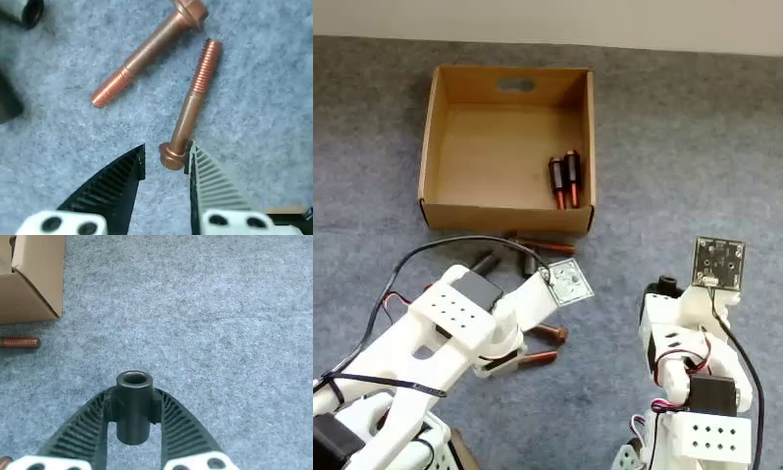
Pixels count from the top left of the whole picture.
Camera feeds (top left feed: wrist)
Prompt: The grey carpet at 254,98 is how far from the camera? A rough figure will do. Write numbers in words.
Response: Five inches

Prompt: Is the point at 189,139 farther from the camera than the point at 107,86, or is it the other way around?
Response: The point at 189,139

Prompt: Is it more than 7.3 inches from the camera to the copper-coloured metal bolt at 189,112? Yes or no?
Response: No

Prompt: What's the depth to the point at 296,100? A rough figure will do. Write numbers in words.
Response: Five inches

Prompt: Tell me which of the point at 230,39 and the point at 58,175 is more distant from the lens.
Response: The point at 58,175

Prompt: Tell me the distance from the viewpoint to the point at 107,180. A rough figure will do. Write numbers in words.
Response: Four inches

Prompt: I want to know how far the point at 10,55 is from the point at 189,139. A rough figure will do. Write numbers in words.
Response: Four inches

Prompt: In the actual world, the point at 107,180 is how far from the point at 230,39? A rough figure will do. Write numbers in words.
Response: Three inches

